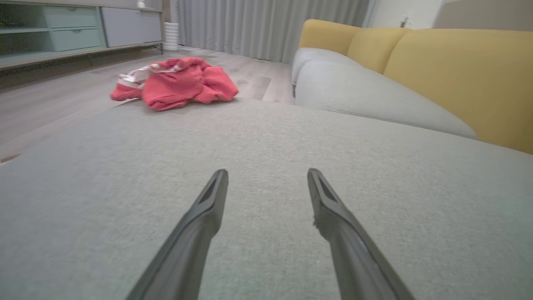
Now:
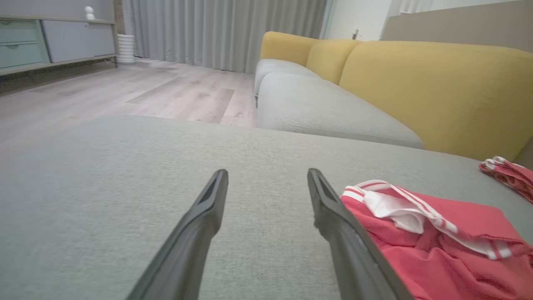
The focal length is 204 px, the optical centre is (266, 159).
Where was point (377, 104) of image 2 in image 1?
[425, 95]
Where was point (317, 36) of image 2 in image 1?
[360, 25]
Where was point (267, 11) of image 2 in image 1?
out of view
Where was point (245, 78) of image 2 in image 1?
[282, 67]
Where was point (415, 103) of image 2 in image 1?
[470, 94]
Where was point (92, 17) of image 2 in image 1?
[143, 5]
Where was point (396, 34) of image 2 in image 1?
[451, 22]
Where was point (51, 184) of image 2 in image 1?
[139, 133]
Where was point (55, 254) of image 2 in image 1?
[153, 182]
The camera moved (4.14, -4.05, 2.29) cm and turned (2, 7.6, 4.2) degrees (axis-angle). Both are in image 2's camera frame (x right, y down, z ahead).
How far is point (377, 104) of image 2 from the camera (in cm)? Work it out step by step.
In image 1: (425, 95)
Lens distortion: small
Without the rotation = (425, 95) rotated by (-2, -7.6, -4.2) degrees = (380, 98)
Disparity in y = 98 - 104 = -6 px, too small to triangulate
Estimated depth ≈ 108.7 cm
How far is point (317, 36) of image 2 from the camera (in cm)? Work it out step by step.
In image 1: (360, 25)
Lens distortion: small
Without the rotation = (360, 25) rotated by (-2, -7.6, -4.2) degrees = (318, 36)
Disparity in x = 318 - 317 = 1 px, too small to triangulate
Estimated depth ≈ 335.8 cm
